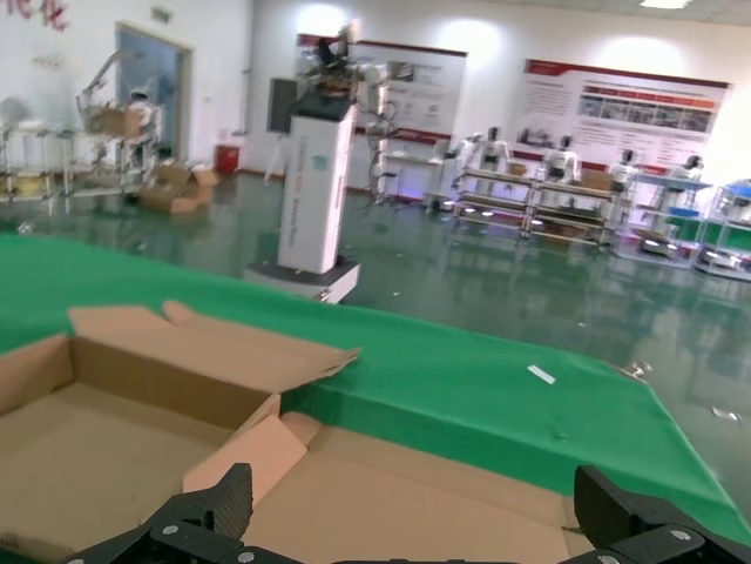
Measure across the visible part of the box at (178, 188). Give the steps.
Actual size ≈ 62.1 cm
Edges: (153, 184), (211, 195)
Size in the image = √((211 − 153)² + (195 − 184)²) = 59 px
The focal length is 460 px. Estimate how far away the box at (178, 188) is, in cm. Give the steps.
Distance from the camera = focal length × actual size ÷ size in the image = 460 × 62.1 ÷ 59 = 484.2 cm
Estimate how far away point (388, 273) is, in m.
3.812
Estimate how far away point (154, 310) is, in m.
0.682
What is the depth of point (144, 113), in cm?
449.4
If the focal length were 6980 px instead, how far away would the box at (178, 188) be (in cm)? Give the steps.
Distance from the camera = focal length × actual size ÷ size in the image = 6980 × 62.1 ÷ 59 = 7346.7 cm
